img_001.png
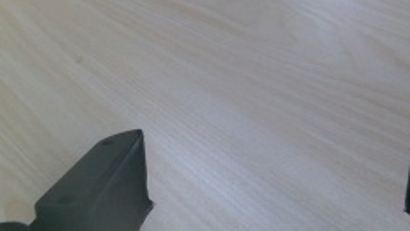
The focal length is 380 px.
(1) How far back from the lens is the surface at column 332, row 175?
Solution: Approximately 15.7 centimetres.
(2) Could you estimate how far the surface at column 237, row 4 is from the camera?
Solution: Approximately 25.0 centimetres.
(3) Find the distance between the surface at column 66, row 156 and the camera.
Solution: Approximately 20.6 centimetres.
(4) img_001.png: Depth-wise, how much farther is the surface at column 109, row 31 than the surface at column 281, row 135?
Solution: Approximately 9.1 centimetres.
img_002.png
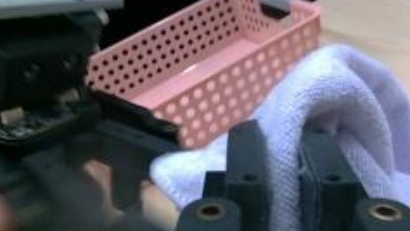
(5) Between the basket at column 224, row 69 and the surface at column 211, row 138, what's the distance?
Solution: Approximately 7.8 centimetres.
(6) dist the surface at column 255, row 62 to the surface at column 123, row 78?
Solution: Approximately 23.3 centimetres.
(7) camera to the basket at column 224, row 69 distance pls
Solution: Approximately 37.4 centimetres.
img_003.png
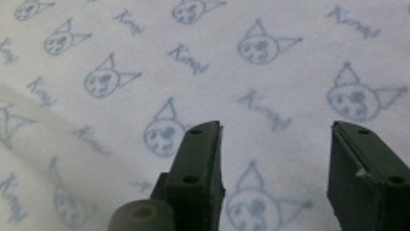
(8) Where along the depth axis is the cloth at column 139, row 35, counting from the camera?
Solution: Approximately 21.6 centimetres.
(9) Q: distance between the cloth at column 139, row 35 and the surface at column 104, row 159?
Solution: Approximately 7.8 centimetres.
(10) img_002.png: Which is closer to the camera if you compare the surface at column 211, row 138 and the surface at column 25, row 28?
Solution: The surface at column 25, row 28.
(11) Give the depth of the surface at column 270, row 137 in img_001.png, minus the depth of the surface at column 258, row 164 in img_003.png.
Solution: 4.3 centimetres.
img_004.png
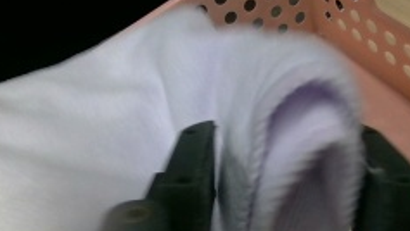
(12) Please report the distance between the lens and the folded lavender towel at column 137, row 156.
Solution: Approximately 16.1 centimetres.
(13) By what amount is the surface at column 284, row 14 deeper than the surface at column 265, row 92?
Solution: Approximately 17.7 centimetres.
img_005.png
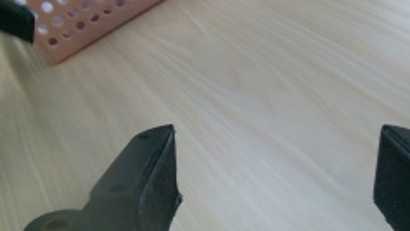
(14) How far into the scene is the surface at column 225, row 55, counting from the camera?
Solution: Approximately 31.4 centimetres.
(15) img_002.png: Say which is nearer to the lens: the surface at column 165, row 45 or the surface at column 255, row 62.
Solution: The surface at column 255, row 62.
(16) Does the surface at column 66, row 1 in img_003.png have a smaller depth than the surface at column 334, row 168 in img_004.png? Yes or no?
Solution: No.
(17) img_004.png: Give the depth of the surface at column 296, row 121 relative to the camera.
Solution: Approximately 8.1 centimetres.
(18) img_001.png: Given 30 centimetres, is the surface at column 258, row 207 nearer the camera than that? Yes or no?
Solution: Yes.
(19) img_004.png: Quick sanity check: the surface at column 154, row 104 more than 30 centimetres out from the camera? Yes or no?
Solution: No.
